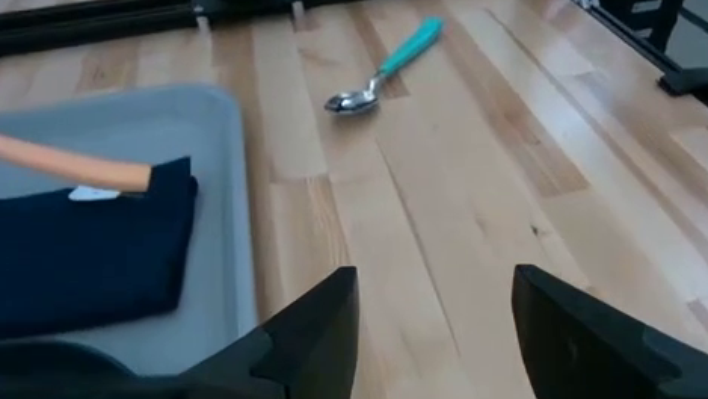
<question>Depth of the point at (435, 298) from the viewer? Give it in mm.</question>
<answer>Somewhere near 285 mm.</answer>
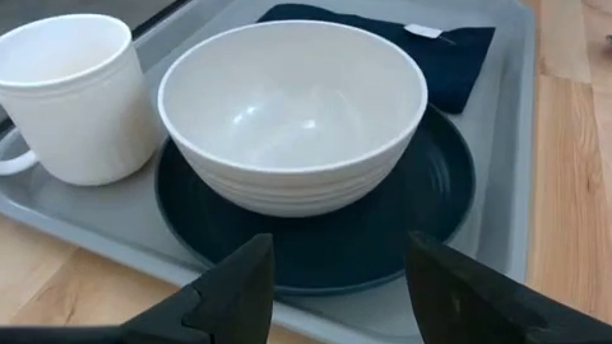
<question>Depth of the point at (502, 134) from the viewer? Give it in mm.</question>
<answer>Somewhere near 310 mm.</answer>
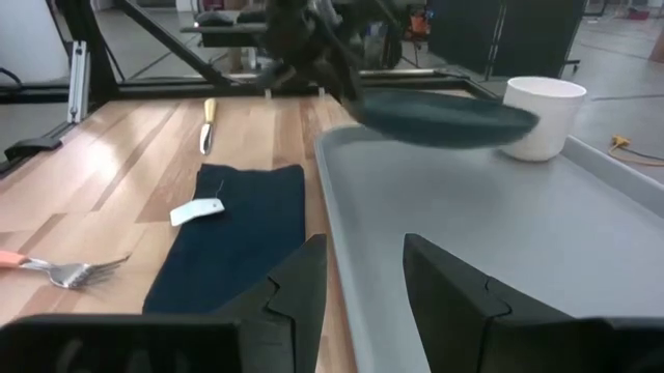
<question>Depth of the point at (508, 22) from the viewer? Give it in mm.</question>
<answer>Somewhere near 3864 mm.</answer>
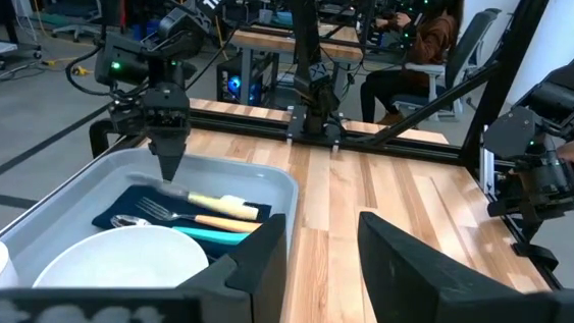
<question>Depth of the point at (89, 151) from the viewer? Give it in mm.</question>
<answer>Somewhere near 2223 mm.</answer>
